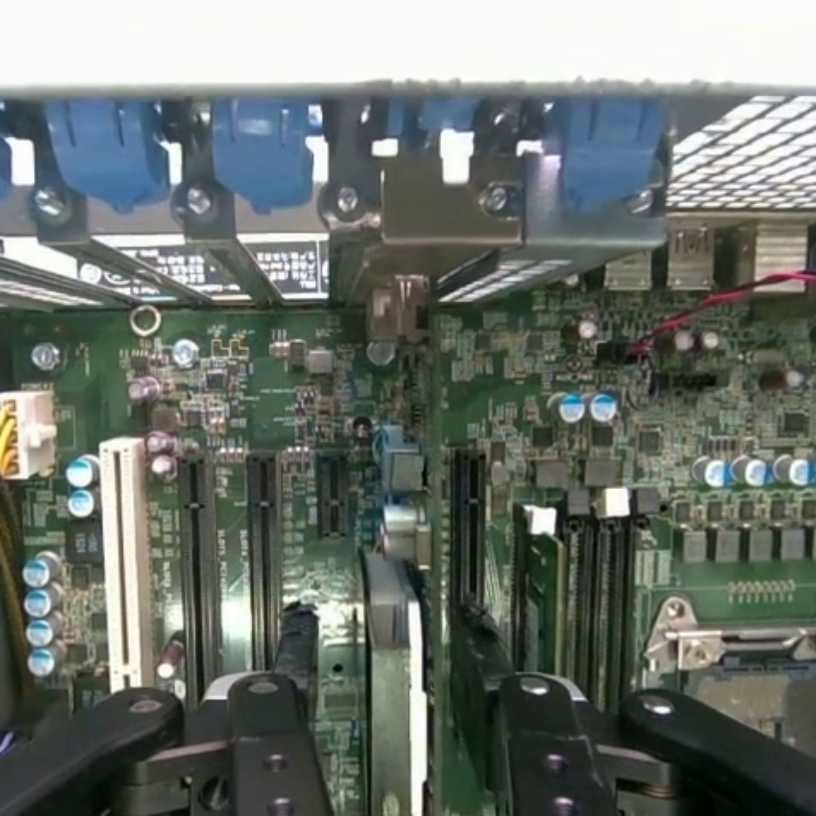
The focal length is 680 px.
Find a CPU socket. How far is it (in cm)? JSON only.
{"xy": [762, 667], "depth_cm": 21.3}
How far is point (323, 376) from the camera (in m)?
0.204
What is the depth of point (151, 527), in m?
0.205
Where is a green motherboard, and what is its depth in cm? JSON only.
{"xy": [316, 412], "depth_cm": 20.4}
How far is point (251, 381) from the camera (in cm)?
20.3
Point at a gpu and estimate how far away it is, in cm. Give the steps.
Position in the image: (393, 684)
Edges: (368, 686), (422, 684)
Apparent span = sqrt((422 - 368)^2 + (686 - 684)^2) = 54 px
Physical span: about 1.1 cm
Depth = focal length * physical span / apparent span = 680 * 1.1 / 54 = 13.9 cm
